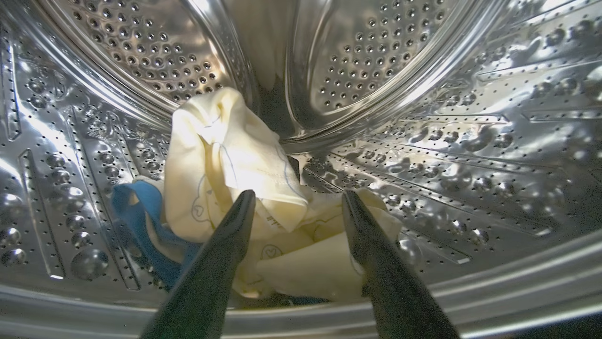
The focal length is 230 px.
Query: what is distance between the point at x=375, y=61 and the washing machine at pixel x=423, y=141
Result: 9.6cm
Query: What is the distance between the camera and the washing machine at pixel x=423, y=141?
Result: 21.3cm
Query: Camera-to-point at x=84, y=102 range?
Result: 21.7cm
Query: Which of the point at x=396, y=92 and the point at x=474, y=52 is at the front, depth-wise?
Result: The point at x=474, y=52
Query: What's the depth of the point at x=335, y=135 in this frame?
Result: 26.5cm
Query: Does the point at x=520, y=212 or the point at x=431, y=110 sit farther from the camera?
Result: The point at x=431, y=110
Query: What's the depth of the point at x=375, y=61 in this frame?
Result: 23.6cm
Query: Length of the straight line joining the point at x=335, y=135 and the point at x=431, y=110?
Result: 9.9cm
